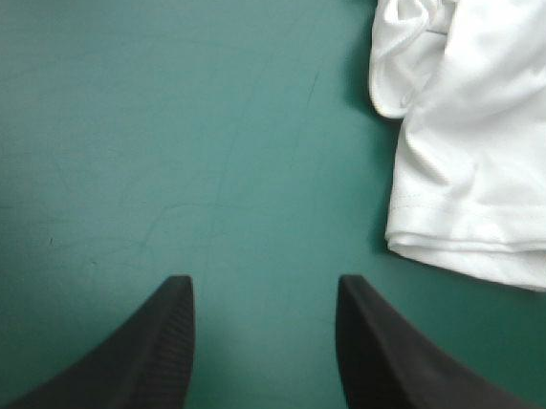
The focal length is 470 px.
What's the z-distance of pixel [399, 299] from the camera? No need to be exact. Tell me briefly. 24 centimeters or so.
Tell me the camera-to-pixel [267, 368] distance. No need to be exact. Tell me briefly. Around 22 centimeters.
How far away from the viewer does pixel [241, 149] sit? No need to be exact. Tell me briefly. Maybe 24 centimeters.
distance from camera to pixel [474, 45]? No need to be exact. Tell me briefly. Maybe 23 centimeters.
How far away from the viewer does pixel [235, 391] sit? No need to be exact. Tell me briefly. Estimated at 21 centimeters.
